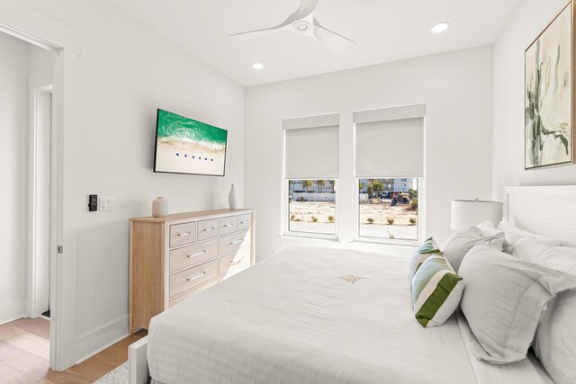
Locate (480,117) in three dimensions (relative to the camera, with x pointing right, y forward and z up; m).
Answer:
(2.13, 3.12, 0.83)

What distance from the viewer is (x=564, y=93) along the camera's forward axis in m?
1.58

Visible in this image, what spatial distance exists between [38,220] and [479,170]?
4686 millimetres

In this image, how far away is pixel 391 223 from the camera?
12.0 feet

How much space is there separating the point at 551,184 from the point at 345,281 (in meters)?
1.45

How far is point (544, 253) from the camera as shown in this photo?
1280 millimetres

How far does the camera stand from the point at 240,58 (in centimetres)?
339

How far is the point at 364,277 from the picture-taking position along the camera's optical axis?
6.30 feet

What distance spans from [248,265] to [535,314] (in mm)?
3066

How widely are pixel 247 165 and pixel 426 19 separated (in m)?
2.83

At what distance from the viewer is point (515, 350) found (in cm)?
98

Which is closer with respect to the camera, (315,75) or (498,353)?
(498,353)

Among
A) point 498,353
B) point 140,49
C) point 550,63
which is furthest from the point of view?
point 140,49

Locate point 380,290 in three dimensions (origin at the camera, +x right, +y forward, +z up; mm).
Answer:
(551, 1682, -586)

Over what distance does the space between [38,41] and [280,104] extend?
2.72m

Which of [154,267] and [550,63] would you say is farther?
[154,267]

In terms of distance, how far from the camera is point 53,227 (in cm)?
207

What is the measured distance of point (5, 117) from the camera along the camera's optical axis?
2686mm

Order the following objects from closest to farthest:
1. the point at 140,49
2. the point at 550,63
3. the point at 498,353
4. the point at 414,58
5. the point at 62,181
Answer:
the point at 498,353, the point at 550,63, the point at 62,181, the point at 140,49, the point at 414,58

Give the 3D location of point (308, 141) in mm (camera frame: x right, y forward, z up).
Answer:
(289, 4012, 718)

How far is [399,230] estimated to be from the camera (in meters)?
3.61

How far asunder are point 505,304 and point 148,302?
8.18 ft

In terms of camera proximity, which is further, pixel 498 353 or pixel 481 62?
pixel 481 62
